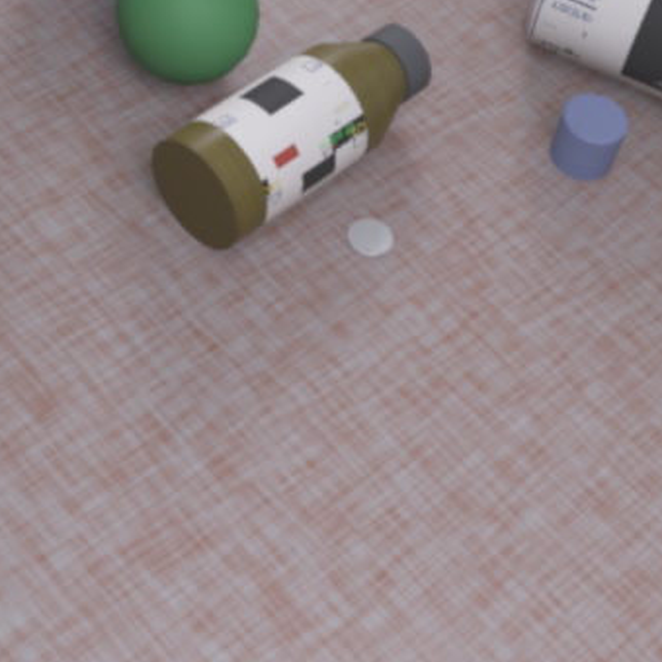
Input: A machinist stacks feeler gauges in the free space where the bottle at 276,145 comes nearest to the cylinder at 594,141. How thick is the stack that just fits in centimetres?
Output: 5.5
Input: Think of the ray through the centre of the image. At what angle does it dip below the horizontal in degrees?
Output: 54
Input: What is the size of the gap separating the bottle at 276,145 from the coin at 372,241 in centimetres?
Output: 1.9
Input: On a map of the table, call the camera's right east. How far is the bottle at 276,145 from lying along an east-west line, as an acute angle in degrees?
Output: 45
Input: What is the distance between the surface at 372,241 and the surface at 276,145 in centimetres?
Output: 5.9
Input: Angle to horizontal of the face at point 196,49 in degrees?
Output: 75
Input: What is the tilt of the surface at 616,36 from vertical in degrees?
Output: 6
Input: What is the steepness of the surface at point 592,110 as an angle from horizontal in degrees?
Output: 0
